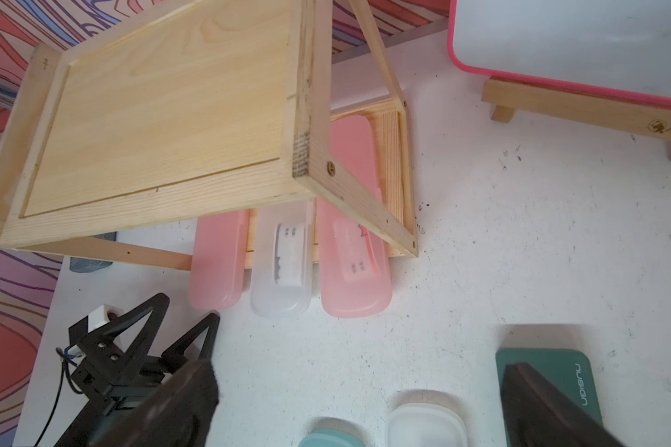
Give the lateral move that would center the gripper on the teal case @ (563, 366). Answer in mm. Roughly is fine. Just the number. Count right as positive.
+159

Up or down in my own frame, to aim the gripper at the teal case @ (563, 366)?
down

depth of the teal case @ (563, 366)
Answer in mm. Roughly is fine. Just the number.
240

